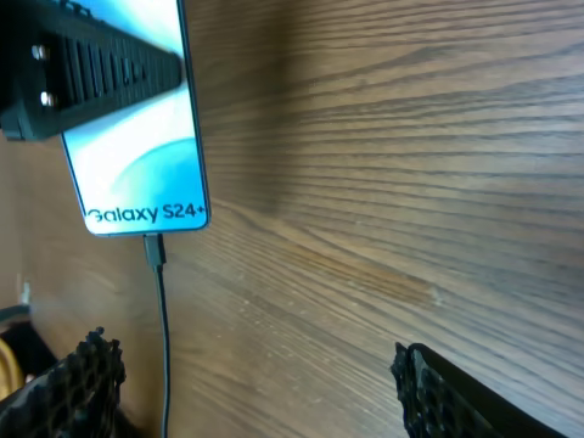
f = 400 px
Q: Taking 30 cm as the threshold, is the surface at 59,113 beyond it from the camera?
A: no
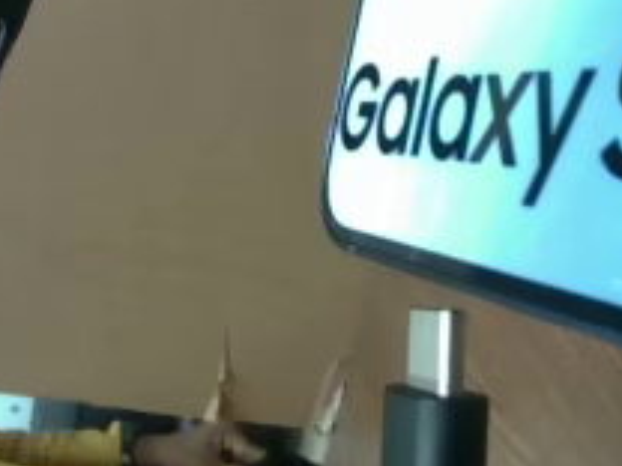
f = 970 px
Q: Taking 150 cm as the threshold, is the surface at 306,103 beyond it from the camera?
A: no
